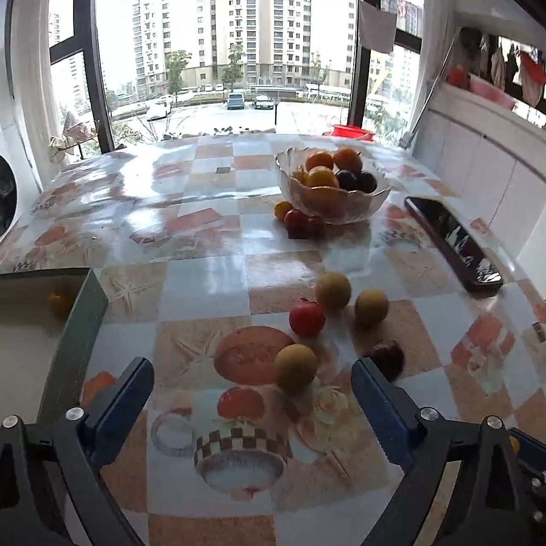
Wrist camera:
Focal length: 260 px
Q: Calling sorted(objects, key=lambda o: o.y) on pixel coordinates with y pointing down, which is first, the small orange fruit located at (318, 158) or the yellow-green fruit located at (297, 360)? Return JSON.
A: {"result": "the small orange fruit"}
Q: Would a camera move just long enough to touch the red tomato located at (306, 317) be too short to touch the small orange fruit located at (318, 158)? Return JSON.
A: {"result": "yes"}
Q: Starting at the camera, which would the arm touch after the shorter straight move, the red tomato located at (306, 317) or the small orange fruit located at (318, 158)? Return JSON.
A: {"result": "the red tomato"}
